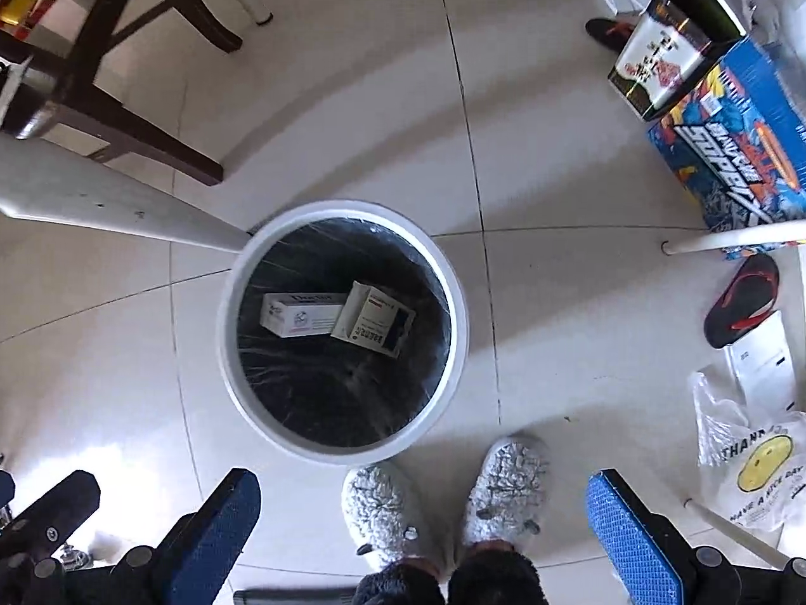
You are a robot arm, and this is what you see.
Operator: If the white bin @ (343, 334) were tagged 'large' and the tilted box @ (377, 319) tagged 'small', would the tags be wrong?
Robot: no
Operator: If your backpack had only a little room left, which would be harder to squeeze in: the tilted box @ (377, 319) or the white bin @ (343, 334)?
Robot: the white bin
